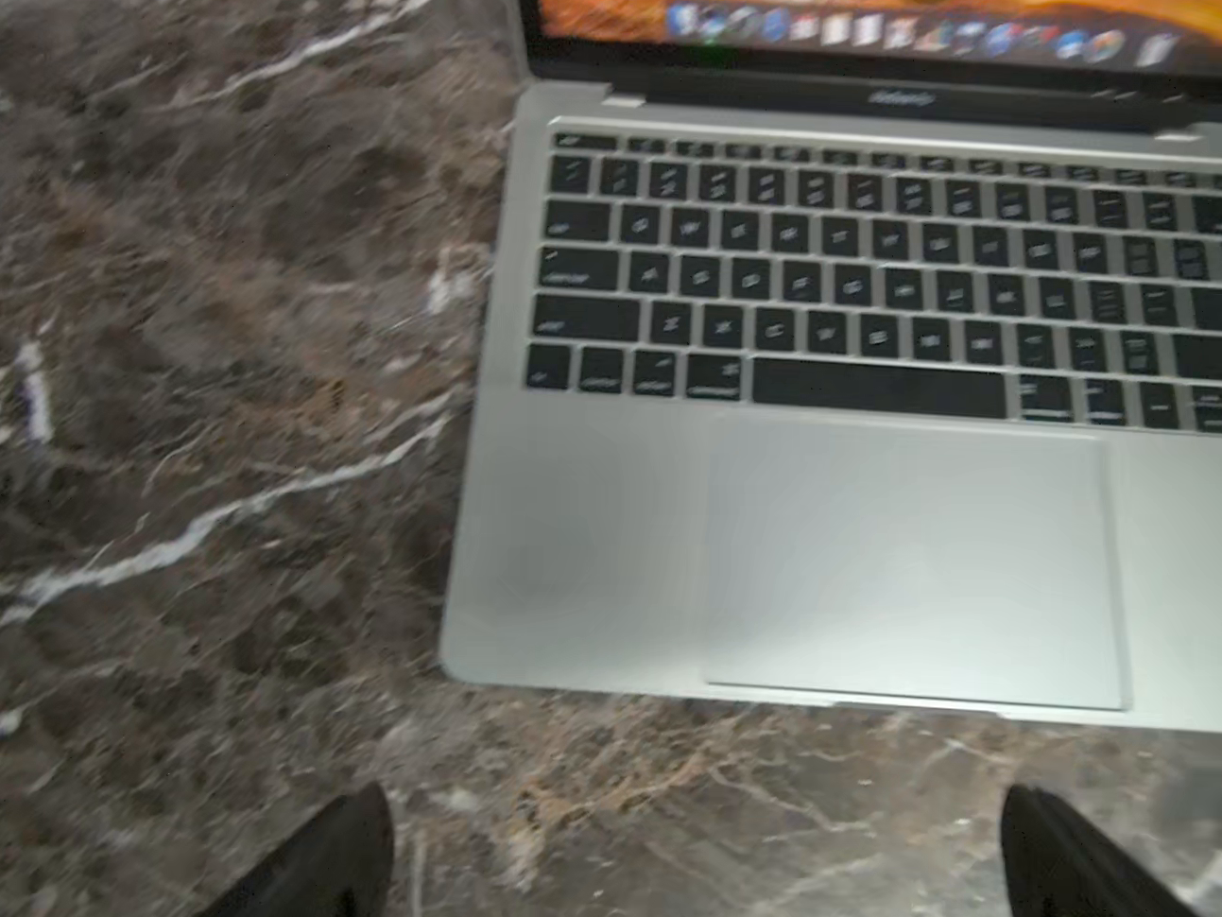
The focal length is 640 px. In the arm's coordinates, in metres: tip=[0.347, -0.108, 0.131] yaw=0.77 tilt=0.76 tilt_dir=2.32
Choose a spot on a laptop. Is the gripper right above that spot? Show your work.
Laptop: at (907, 427)
Spot straight below the gripper: (688, 737)
Gap right in the picture ≈ 0.077 m
Gap up in the picture ≈ 0.095 m
Picture right, in the arm's axes = (cos(yaw), sin(yaw)) = (cos(0.77), sin(0.77)) = (0.718, 0.696)
Picture up, in the arm's axes = (-sin(yaw), cos(yaw)) = (-0.696, 0.718)
Move = gap right × picture right + gap up × picture up = 0.077 × (0.718, 0.696) + 0.095 × (-0.696, 0.718) = (-0.011, 0.122) m
New position = tip + move = (0.347, -0.108) + (-0.011, 0.122) = (0.336, 0.014) m
Length of the move = √((-0.011)² + 0.122²) = 0.122 m
Lined up (within 0.02 m)? 0.122 ≥ 0.02, so no
